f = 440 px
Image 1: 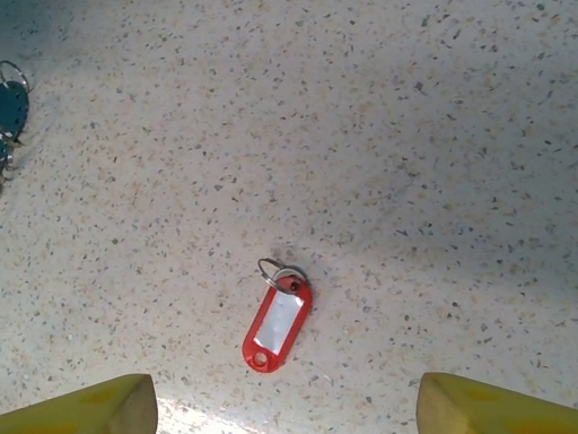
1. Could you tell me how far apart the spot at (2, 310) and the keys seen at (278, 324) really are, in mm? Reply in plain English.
Straight-line distance, the spot at (2, 310) to the keys seen at (278, 324): 186 millimeters.
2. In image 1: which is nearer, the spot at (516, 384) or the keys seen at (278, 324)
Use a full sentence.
Measured from the camera, the closer of the spot at (516, 384) and the keys seen at (278, 324) is the spot at (516, 384).
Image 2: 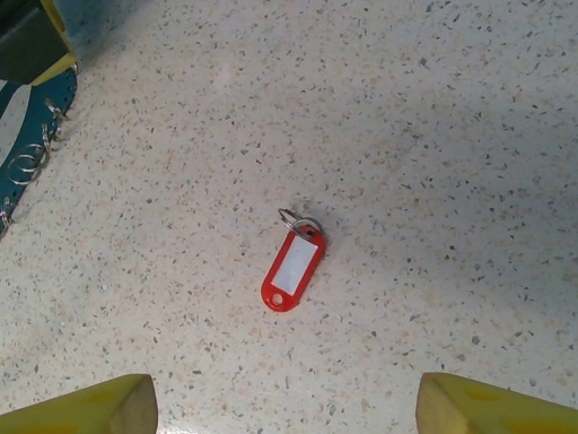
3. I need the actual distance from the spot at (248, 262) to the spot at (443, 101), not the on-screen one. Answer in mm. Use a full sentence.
The spot at (248, 262) and the spot at (443, 101) are 134 millimeters apart.
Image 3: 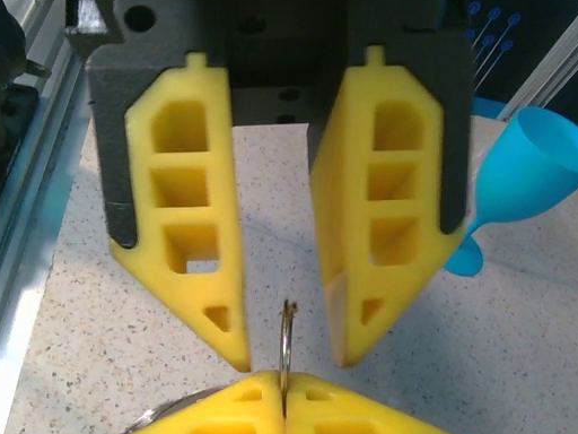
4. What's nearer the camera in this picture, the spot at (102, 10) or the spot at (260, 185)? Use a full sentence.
Comparing the spot at (102, 10) and the spot at (260, 185), the smaller distance from the camera belongs to the spot at (102, 10).
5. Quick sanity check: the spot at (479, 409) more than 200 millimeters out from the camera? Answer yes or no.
yes
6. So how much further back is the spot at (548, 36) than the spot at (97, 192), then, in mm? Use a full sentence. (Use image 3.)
The distance from the camera to the spot at (548, 36) exceeds that to the spot at (97, 192) by 318 millimeters.
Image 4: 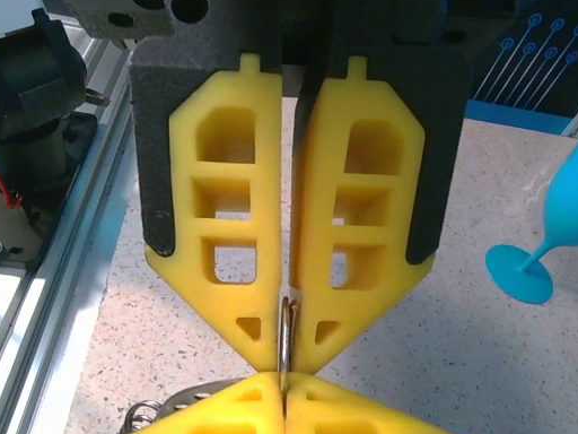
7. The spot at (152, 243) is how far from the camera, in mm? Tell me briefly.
The spot at (152, 243) sits 84 millimeters from the camera.
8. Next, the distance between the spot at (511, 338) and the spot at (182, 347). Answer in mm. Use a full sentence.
The spot at (511, 338) and the spot at (182, 347) sit about 300 millimeters from each other.
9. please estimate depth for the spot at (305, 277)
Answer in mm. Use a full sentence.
The range from the camera to the spot at (305, 277) is 87 millimeters.
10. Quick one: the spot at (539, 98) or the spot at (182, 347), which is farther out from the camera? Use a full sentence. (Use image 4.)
Of the spot at (182, 347) and the spot at (539, 98), the camera is farther from the spot at (539, 98).
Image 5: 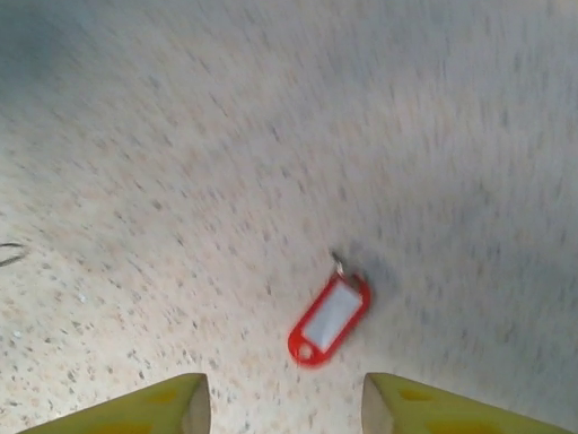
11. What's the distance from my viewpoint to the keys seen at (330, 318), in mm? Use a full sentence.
The keys seen at (330, 318) lie at roughly 206 millimeters from the camera.
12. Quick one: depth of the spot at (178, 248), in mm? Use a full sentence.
The spot at (178, 248) appears at a camera distance of 228 millimeters.
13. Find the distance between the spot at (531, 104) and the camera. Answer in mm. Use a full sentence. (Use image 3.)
Looking through the camera, the spot at (531, 104) is about 787 millimeters away.
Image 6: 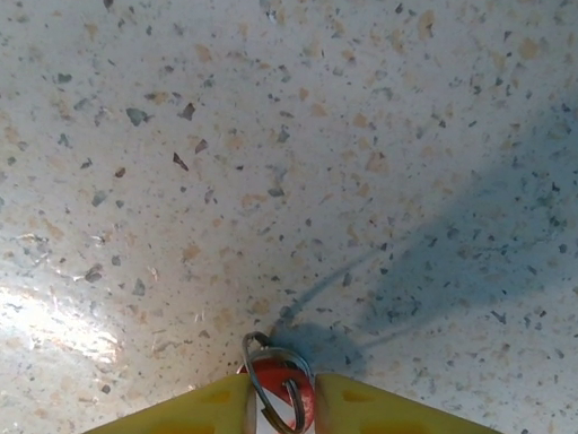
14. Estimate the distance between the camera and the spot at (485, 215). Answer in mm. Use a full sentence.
The estimated depth of the spot at (485, 215) from the camera is 104 millimeters.
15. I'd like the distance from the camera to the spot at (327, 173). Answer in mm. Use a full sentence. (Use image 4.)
The range from the camera to the spot at (327, 173) is 84 millimeters.
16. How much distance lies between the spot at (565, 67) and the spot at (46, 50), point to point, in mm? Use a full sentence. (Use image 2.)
The spot at (46, 50) lies at a distance from the spot at (565, 67) of about 285 millimeters.
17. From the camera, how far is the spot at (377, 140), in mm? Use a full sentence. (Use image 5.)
The distance between the lens and the spot at (377, 140) is 227 millimeters.
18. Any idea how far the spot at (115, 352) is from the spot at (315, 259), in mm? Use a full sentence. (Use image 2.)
From the spot at (115, 352) to the spot at (315, 259) it is 140 millimeters.
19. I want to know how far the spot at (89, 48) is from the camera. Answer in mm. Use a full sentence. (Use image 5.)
Measured from the camera, the spot at (89, 48) is 271 millimeters away.
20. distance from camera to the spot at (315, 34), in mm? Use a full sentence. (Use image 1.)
The range from the camera to the spot at (315, 34) is 228 millimeters.
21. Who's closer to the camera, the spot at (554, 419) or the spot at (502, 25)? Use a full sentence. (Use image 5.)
Of the two, the spot at (554, 419) and the spot at (502, 25), the one nearest the camera is the spot at (554, 419).
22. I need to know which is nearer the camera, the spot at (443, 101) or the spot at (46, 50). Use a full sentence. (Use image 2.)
Between the spot at (443, 101) and the spot at (46, 50), the one that comes first in depth is the spot at (443, 101).
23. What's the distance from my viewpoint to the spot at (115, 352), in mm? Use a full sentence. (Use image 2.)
Seen from the camera, the spot at (115, 352) lies at a depth of 268 millimeters.
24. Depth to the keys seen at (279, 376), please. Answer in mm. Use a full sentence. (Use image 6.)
Seen from the camera, the keys seen at (279, 376) lie at a depth of 100 millimeters.
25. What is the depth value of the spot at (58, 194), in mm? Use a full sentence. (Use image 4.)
Along the camera's viewing axis, the spot at (58, 194) is 391 millimeters out.
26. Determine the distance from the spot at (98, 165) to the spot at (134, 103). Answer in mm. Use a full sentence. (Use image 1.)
The 3D distance between the spot at (98, 165) and the spot at (134, 103) comes to 43 millimeters.
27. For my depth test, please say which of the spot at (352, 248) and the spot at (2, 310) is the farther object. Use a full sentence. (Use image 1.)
Checking the spot at (352, 248) against the spot at (2, 310), the farther from the camera turns out to be the spot at (2, 310).
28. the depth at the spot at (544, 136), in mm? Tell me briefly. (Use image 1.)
The spot at (544, 136) is at a depth of 188 millimeters.
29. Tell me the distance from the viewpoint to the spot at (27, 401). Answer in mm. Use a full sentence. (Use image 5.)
From the lens, the spot at (27, 401) is about 218 millimeters away.
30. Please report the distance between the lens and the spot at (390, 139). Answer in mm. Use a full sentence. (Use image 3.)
Along the camera's viewing axis, the spot at (390, 139) is 100 millimeters out.
